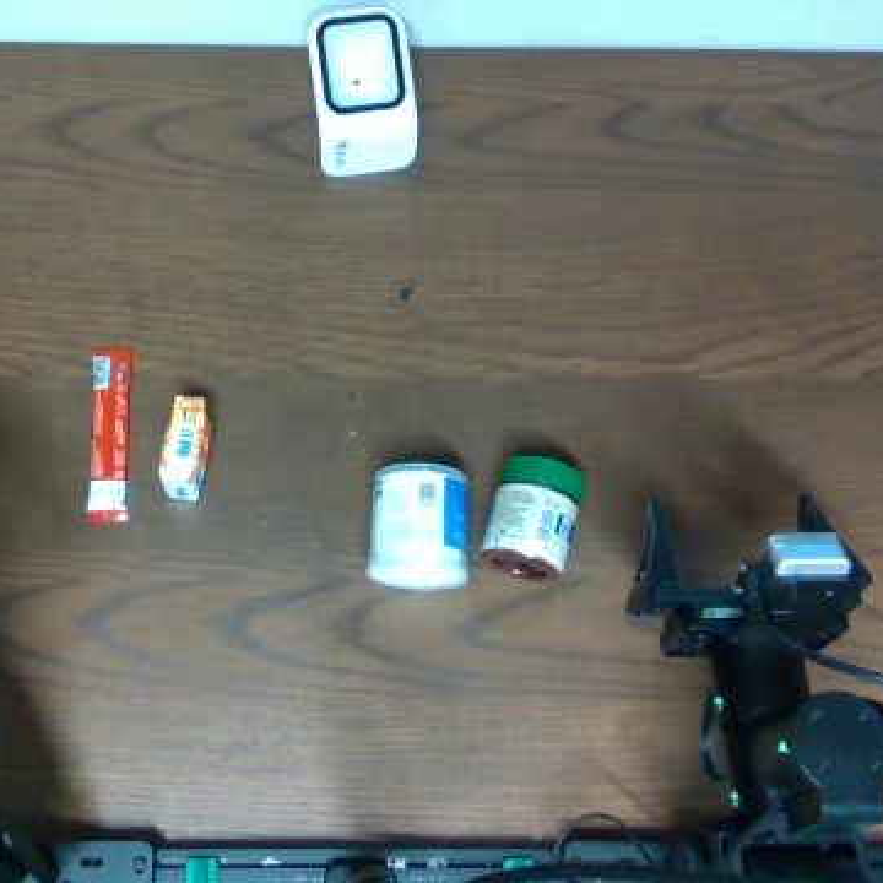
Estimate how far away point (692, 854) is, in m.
0.706
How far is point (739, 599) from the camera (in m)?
0.698
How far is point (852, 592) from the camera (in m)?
0.718
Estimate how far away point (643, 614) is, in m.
0.736
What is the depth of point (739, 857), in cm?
64.7
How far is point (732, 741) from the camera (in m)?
0.686
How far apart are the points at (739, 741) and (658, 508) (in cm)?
15.7
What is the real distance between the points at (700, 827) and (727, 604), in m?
0.153
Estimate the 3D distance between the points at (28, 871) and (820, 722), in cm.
48.5
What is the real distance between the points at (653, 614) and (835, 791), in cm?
17.3
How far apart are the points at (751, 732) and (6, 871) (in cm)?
46.0
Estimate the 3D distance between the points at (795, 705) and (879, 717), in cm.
4.4
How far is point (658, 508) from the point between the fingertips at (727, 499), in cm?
5.3
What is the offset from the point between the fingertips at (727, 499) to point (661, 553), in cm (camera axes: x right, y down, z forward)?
-5.8, 3.3, -4.2
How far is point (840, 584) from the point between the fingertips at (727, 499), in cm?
9.1
